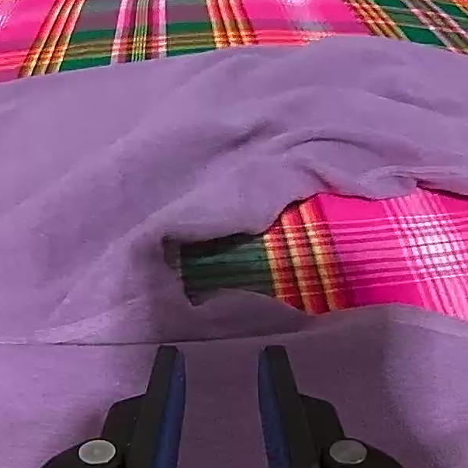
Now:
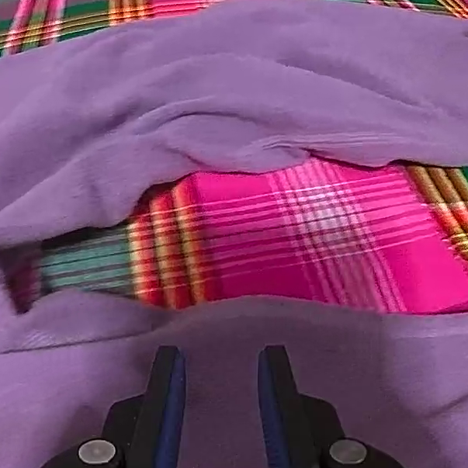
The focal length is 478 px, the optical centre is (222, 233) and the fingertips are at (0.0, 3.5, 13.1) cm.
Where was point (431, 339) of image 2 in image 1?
out of view
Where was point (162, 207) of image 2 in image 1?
[292, 222]
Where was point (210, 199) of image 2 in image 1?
[334, 218]
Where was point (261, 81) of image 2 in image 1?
[374, 113]
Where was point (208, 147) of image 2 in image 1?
[338, 171]
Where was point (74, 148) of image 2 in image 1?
[210, 159]
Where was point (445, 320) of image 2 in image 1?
out of view
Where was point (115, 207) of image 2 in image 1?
[265, 218]
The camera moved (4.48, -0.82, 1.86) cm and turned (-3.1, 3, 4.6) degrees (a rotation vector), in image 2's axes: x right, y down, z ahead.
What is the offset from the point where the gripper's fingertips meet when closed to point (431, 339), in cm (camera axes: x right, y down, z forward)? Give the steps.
Match in image 1: out of view, so can't triangulate
Depth by eye: about 15.3 cm
Right of the camera: about 7.4 cm
Down from the camera: about 3.7 cm
Offset = (right, down, depth) - fingertips = (7.4, 3.7, 15.3) - (0.0, 3.5, 13.1) = (7.4, 0.2, 2.2) cm
If I closed now, would that point be between the fingertips? no
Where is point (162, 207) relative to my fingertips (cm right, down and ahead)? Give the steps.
Match in image 1: (292, 222)
Lens distortion: small
Corrected for the turn = (292, 222) rotated by (3.1, -3, -4.6) degrees = (265, 192)
Parallax in x = 265 - 162 = 103 px
Pixels from centre = 265 - 222 = 43 px
Depth = (focal length * move right - pixels from centre * move ahead) / parallax = (478 * 4.48 - 43 * 1.86) / 103 = (2141.44 - 79.98) / 103 = 2061.46 / 103 = 20.0 cm
Right of the camera = (x - centre x) * depth / focal length = (162 - 222) * 20.0 / 478 = -2.5 cm
Down from the camera = (y - centre y) * depth / focal length = (207 - 233) * 20.0 / 478 = -1.1 cm
Offset = (right, down, depth) - fingertips = (-2.5, -1.1, 20.0) - (0.0, 3.5, 13.1) = (-2.5, -4.6, 6.9) cm
If I closed now, would that point be between the fingertips? no
